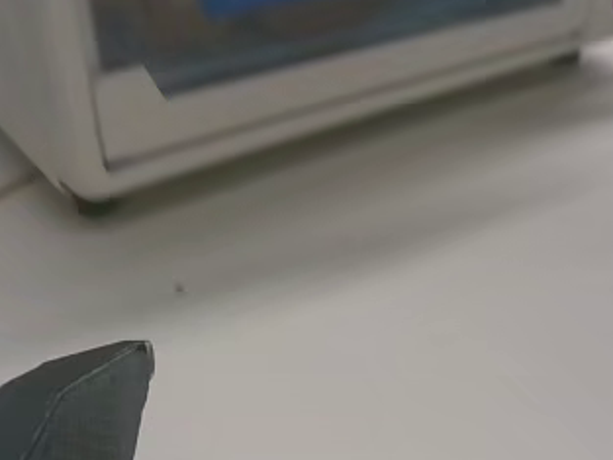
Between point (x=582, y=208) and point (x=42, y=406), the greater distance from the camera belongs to point (x=582, y=208).
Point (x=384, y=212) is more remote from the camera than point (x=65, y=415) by 0.206 meters.
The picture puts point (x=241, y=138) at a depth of 0.295 meters.
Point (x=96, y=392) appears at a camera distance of 0.082 meters.
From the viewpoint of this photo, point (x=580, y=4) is 0.368 meters away.
